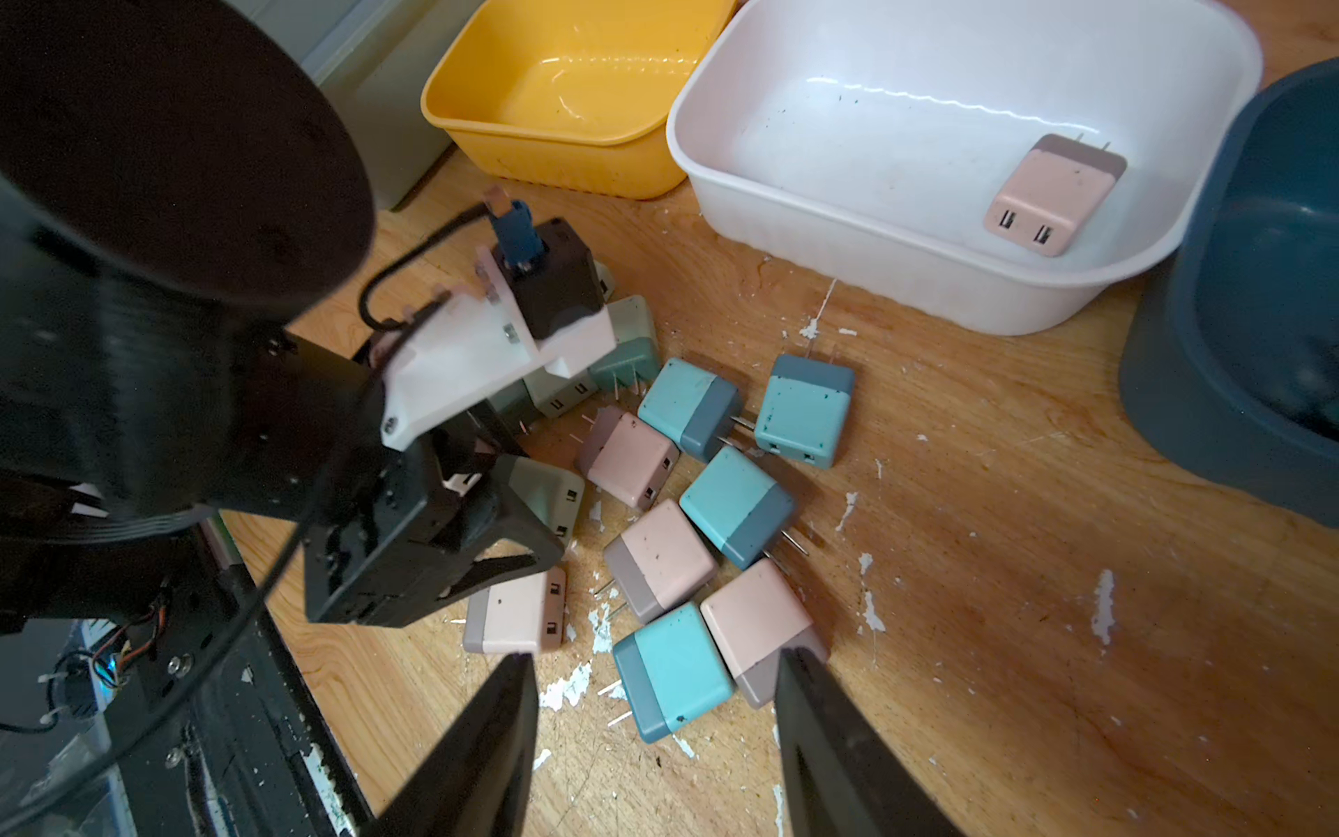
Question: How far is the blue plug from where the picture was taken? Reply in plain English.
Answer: The camera is 0.209 metres from the blue plug.

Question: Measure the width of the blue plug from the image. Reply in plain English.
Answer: About 0.045 metres across.

